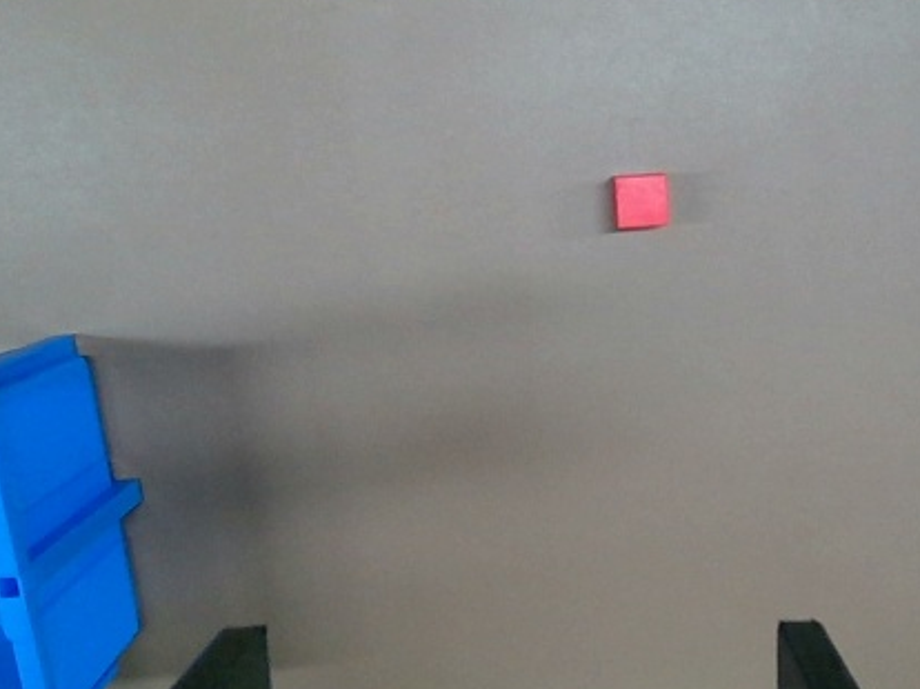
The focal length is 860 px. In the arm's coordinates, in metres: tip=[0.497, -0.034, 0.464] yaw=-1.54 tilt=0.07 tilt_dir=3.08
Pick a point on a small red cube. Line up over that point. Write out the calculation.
Small red cube: at (638, 194)
Going straight down, the gripper lands at: (565, 285)
Gap right in the picture ≈ 0.050 m
Gap up in the picture ≈ 0.066 m
Picture right, in the arm's axes = (cos(yaw), sin(yaw)) = (cos(-1.54), sin(-1.54)) = (0.031, -1.000)
Picture up, in the arm's axes = (-sin(yaw), cos(yaw)) = (1.000, 0.031)
Move = gap right × picture right + gap up × picture up = 0.050 × (0.031, -1.000) + 0.066 × (1.000, 0.031) = (0.068, -0.048) m
Goal = tip + move = (0.497, -0.034) + (0.068, -0.048) = (0.565, -0.082) m
Length of the move = √(0.068² + (-0.048)²) = 0.083 m
Lined up to begin with (within 0.02 m)? 0.083 ≥ 0.02, so no
